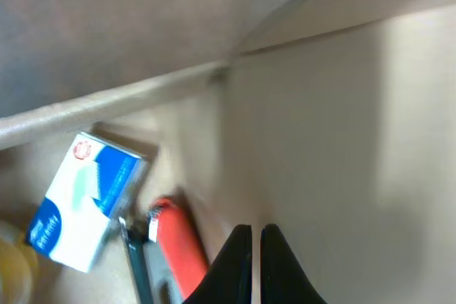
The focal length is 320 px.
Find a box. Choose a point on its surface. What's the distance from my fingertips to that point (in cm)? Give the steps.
Where the fingertips would meet: pixel (251, 241), depth ≈ 9.5 cm
Box: pixel (89, 192), depth ≈ 15.8 cm
Forward = object depth − fingertip depth = 15.8 − 9.5 = 6.3 cm
Right of the fingertips ≈ -8.0 cm
Down from the fingertips ≈ -0.2 cm
Straight-line distance = √(forward² + right² + down²) = √(6.3² + (-8.0)² + (-0.2)²) = 10.2 cm
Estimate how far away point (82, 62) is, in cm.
16.6
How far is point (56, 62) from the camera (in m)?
0.160
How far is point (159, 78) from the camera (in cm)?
17.9
